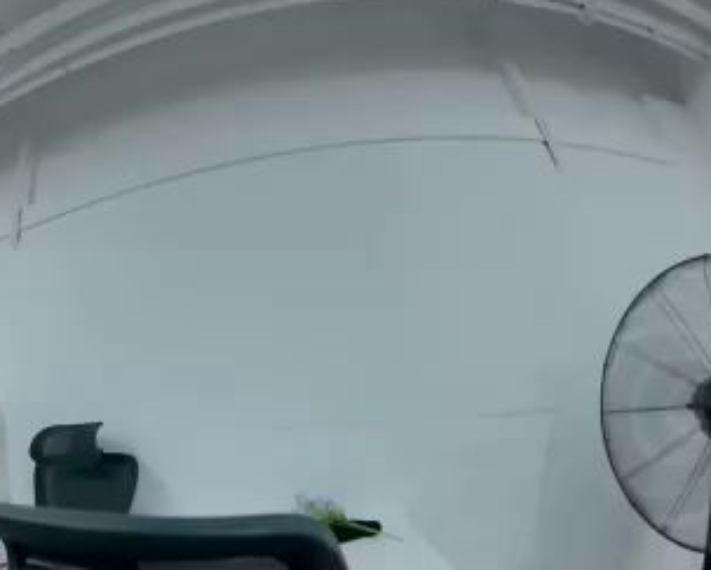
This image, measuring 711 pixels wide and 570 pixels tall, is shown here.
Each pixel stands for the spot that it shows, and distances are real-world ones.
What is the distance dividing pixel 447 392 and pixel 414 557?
548 mm

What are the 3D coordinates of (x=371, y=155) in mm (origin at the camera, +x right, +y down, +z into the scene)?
(81, -503, 1491)

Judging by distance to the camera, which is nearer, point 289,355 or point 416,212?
point 289,355

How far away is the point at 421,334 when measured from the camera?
1229mm

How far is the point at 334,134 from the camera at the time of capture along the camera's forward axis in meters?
1.52

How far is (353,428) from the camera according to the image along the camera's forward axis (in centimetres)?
108.8

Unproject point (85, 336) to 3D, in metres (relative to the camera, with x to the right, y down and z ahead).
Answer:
(-1.020, 0.147, 1.088)

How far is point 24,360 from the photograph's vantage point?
1014 millimetres

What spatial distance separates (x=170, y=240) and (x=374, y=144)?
0.89m

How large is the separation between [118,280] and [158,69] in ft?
4.19

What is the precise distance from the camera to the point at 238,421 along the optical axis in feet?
3.44

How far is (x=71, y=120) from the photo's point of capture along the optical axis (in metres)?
1.53

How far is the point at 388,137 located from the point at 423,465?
4.046 ft

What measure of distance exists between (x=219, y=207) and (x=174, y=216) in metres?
0.19

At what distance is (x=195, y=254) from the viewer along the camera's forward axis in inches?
49.55

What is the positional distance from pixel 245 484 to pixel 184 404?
350 mm

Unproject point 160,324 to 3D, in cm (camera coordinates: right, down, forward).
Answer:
(-68.5, 11.7, 114.1)

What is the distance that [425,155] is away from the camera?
4.981ft

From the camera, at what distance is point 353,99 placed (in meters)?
1.62
